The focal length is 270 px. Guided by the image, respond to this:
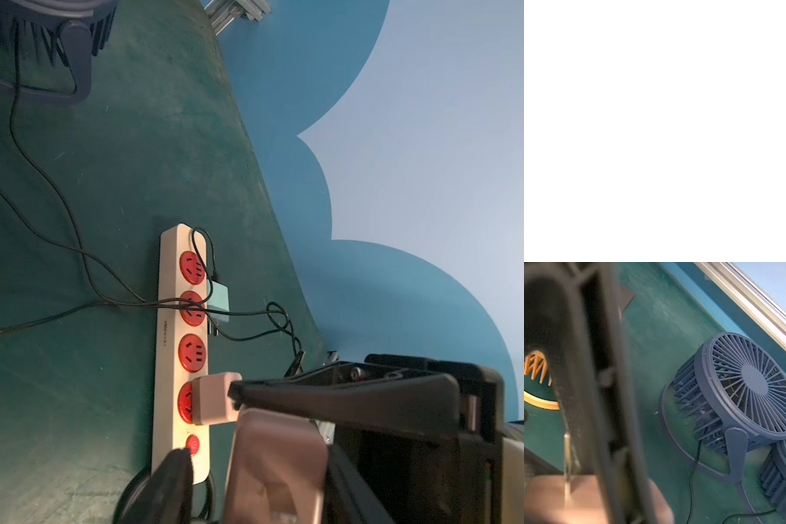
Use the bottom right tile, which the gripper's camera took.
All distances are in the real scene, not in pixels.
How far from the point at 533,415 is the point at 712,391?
7.99 inches

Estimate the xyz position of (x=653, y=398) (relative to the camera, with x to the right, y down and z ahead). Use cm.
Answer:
(-0.6, 0.8, 40.6)

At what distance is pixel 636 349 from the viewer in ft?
1.465

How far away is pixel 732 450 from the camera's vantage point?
327 millimetres

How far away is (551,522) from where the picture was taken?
6.1cm

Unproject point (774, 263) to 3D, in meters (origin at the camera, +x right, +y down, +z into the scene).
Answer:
(0.184, -0.197, 0.522)

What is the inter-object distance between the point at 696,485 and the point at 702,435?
0.203ft

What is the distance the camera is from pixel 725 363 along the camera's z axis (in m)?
0.359

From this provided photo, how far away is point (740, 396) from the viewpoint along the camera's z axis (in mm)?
338

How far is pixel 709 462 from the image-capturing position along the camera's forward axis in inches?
15.29

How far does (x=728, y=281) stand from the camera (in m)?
0.537

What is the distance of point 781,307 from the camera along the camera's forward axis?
1.733 ft

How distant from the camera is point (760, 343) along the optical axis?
1.769 ft

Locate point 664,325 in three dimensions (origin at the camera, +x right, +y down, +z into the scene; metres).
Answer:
(0.010, -0.112, 0.514)
